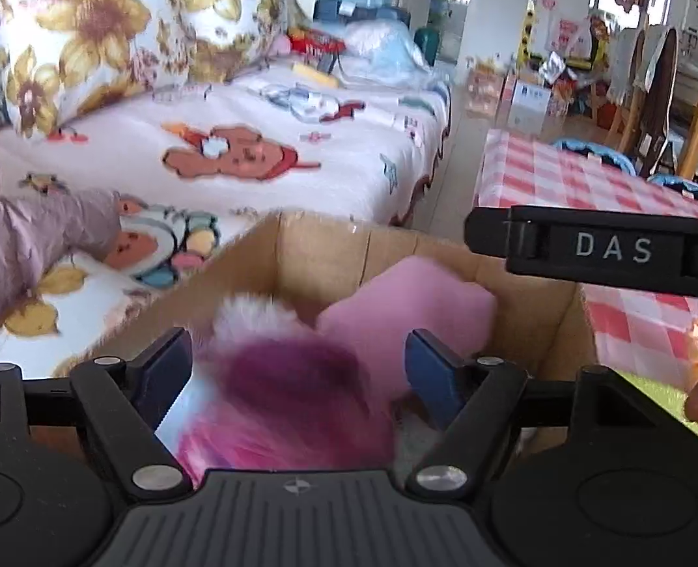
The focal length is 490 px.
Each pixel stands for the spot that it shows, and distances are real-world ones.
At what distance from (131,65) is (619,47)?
2557 millimetres

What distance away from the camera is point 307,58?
4.957ft

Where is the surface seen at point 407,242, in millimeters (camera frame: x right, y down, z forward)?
(37, -25, 303)

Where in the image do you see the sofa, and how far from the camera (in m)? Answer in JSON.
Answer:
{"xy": [263, 171], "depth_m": 0.784}

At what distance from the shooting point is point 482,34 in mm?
3516

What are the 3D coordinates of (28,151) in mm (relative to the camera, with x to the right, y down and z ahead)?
(-518, -202, 634)

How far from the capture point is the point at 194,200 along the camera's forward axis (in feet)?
2.188

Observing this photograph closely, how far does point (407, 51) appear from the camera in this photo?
1.649 m

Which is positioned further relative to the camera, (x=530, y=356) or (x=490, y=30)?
(x=490, y=30)

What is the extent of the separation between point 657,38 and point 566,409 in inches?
90.33

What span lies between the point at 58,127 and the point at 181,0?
52.6 centimetres

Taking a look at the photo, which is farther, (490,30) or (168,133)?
(490,30)

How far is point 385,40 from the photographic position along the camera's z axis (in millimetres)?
1639

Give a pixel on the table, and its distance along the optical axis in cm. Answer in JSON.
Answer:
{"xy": [544, 178], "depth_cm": 74.1}

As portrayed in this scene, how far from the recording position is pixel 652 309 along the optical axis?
0.458 metres

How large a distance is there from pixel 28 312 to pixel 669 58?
2.284m

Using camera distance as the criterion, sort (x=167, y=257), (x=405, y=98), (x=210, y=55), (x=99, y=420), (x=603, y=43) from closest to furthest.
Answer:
1. (x=99, y=420)
2. (x=167, y=257)
3. (x=210, y=55)
4. (x=405, y=98)
5. (x=603, y=43)

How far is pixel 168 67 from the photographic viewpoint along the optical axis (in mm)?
929

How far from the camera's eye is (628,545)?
46 millimetres
